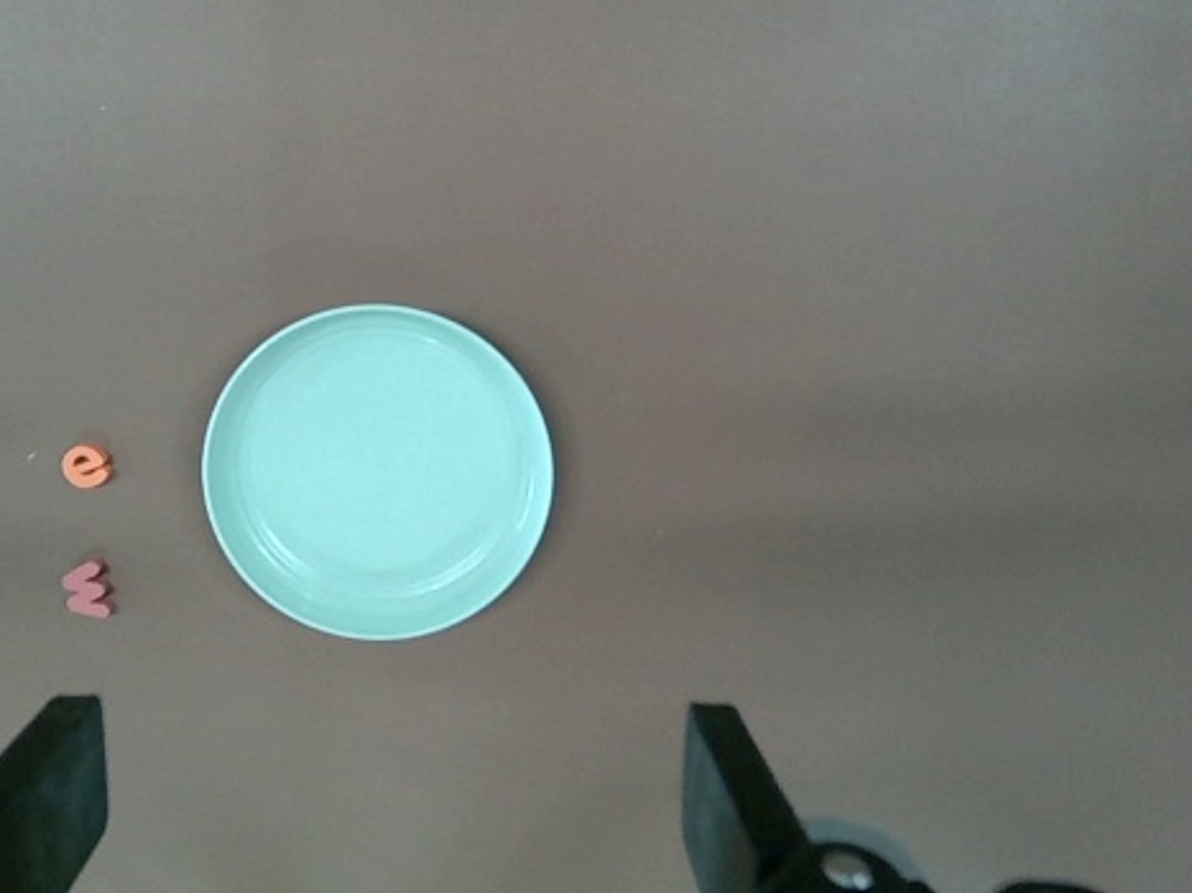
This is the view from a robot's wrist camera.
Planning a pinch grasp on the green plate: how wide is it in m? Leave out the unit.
0.198
